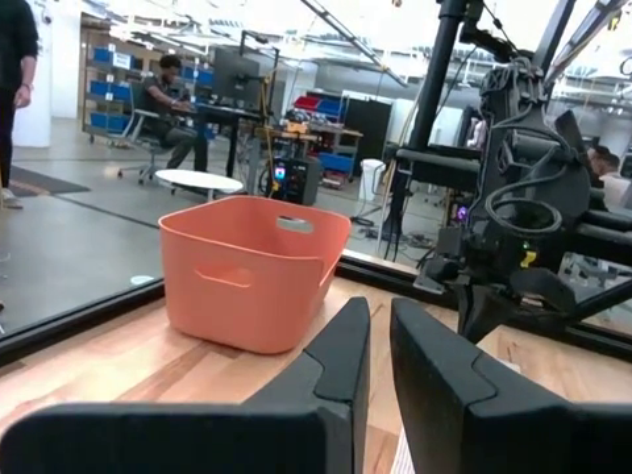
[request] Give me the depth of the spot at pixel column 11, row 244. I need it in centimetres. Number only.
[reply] 256.6
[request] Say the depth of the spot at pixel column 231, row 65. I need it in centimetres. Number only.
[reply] 394.1
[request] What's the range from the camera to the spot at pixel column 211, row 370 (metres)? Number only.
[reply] 0.423
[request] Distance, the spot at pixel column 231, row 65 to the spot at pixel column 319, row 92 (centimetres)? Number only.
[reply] 125.9
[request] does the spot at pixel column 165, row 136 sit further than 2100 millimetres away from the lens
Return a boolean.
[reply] True
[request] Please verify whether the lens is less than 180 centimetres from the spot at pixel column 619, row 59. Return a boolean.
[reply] False
